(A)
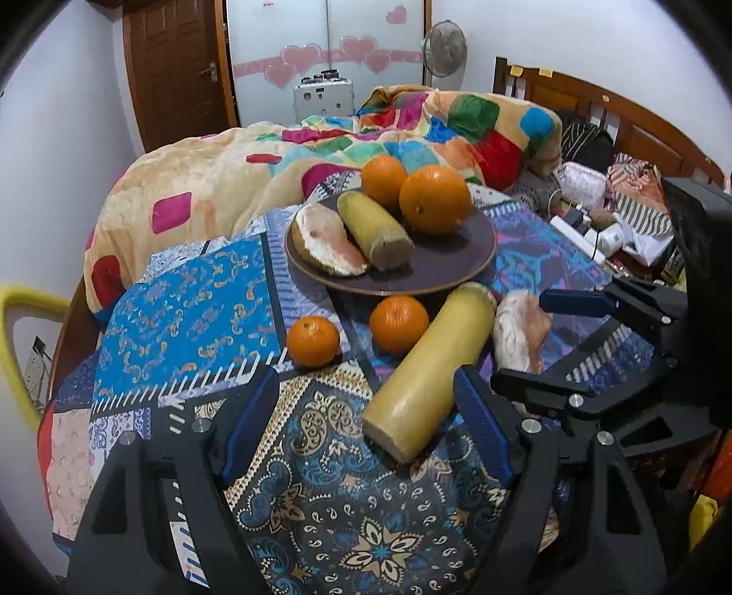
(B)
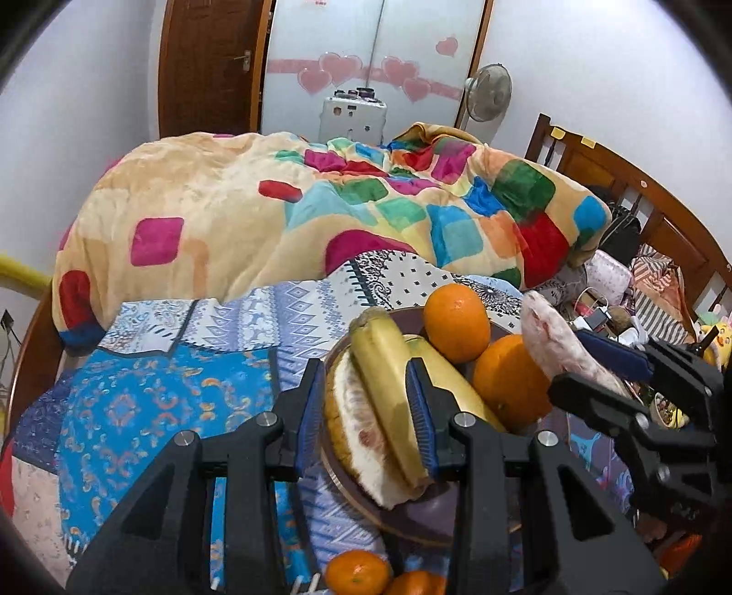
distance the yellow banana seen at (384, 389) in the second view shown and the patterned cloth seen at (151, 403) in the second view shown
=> Approximately 17.1cm.
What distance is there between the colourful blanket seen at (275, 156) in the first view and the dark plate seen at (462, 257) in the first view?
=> Approximately 53.8cm.
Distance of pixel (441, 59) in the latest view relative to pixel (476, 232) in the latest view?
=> Approximately 183.2cm.
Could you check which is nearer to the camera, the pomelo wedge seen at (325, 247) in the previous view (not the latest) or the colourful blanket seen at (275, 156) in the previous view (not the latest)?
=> The pomelo wedge.
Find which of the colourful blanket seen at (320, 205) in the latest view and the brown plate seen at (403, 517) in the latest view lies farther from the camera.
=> The colourful blanket.
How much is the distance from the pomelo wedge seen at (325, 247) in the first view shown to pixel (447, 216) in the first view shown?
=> Approximately 10.6cm.
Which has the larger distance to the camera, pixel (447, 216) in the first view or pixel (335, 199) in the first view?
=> Pixel (335, 199) in the first view.
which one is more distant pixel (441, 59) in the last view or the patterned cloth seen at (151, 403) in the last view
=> Pixel (441, 59) in the last view.
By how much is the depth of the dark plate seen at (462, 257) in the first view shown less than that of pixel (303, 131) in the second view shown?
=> 137.5cm.
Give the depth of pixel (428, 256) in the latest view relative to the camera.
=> Approximately 44.1cm.
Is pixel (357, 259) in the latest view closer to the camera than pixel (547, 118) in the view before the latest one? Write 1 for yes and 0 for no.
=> 1
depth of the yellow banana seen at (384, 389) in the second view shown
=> Approximately 14.7cm.
